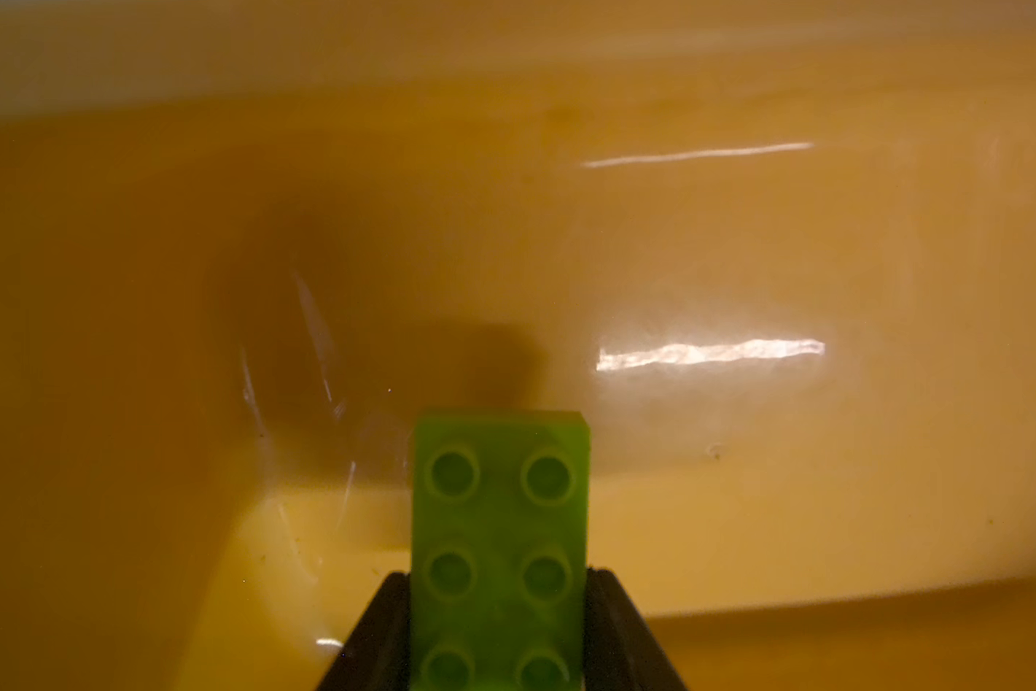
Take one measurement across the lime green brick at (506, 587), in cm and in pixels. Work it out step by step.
Real span ≈ 3.0 cm
Edge pixels: (411, 586), (582, 589)
Span in the image = √((582 - 411)² + (589 - 586)²) = 171 px
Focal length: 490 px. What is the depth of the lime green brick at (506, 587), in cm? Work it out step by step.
Depth = focal length · real span / span in the image = 490 · 3.0 / 171 = 8.6 cm
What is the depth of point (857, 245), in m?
0.097
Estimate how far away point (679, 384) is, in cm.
10.8
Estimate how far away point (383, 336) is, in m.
0.101
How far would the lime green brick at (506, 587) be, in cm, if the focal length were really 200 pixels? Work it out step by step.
Depth = focal length · real span / span in the image = 200 · 3.0 / 171 = 3.5 cm
